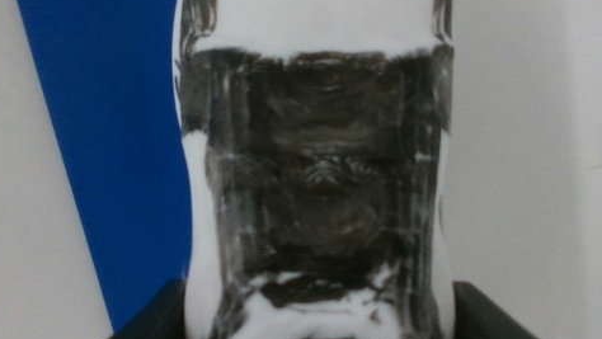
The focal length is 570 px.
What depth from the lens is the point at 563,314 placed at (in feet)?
0.72

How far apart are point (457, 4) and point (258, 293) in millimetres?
134

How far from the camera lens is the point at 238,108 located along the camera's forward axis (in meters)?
0.09

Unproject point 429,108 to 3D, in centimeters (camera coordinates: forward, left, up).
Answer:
(19.5, -4.3, 2.1)

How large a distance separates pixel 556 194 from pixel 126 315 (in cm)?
15.6

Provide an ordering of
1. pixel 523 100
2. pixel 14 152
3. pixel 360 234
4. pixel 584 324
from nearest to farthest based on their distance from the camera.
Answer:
pixel 360 234
pixel 14 152
pixel 523 100
pixel 584 324

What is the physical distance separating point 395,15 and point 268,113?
2.7 centimetres

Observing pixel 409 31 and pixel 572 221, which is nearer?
pixel 409 31

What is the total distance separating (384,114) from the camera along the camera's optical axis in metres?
0.10

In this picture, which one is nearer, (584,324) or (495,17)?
(495,17)

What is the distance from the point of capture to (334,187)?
93 millimetres

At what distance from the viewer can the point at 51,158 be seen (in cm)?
18.1

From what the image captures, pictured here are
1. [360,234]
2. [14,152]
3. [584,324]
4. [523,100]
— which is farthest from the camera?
[584,324]

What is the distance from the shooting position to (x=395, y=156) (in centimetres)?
9.6

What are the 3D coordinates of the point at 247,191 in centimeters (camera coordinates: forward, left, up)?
(9.3, 0.9, -0.4)

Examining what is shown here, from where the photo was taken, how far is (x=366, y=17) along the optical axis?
9.5 centimetres

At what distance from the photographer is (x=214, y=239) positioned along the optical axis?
9.7 cm

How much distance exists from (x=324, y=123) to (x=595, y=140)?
0.15 metres

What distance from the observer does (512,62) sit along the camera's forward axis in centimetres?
19.4

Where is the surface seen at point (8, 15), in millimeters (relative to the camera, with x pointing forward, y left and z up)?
(168, 86, 45)

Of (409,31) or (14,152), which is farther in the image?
(14,152)

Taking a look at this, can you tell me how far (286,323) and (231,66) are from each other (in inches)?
1.65
